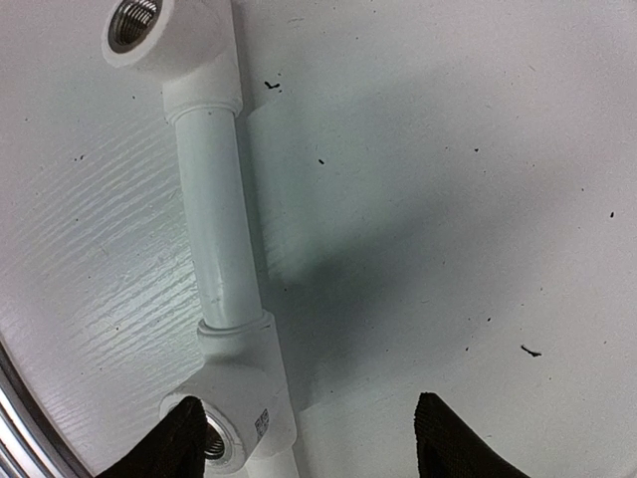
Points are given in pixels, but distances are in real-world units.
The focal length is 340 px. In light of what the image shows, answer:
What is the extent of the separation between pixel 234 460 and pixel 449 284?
0.426ft

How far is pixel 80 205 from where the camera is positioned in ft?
0.48

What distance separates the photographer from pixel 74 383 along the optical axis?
15.5 cm

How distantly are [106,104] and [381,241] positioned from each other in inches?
6.16

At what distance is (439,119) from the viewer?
0.523 ft

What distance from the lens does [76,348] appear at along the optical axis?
15.3cm

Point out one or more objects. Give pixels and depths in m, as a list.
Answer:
- threaded socket [212, 438]: 0.101 m

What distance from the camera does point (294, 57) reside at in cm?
15.1

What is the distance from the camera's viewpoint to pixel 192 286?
156mm

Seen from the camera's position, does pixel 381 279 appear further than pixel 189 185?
Yes

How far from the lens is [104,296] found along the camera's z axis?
153 mm

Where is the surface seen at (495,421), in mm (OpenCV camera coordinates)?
(118, 117, 177)

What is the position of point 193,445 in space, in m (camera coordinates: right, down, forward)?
(-0.033, 0.058, 0.081)

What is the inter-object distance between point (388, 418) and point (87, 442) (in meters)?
0.19

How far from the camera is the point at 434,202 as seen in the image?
0.16 m

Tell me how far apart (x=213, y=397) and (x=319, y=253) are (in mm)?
81

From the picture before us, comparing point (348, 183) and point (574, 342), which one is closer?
point (348, 183)

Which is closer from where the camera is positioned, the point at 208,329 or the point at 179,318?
the point at 208,329
